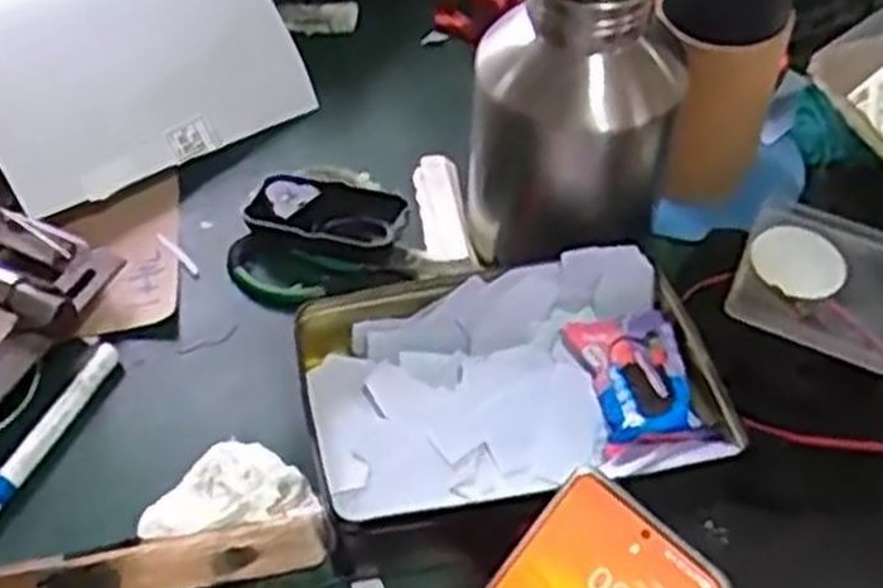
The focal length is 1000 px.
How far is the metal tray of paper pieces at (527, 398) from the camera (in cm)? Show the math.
Opposite edges: (313, 428), (703, 342)
Actual span ≈ 22.3 cm
Apparent span = √((703 − 313)² + (428 − 342)²) = 399 px
Depth = focal length × actual span ÷ apparent span = 1000 × 22.3 ÷ 399 = 55.9 cm
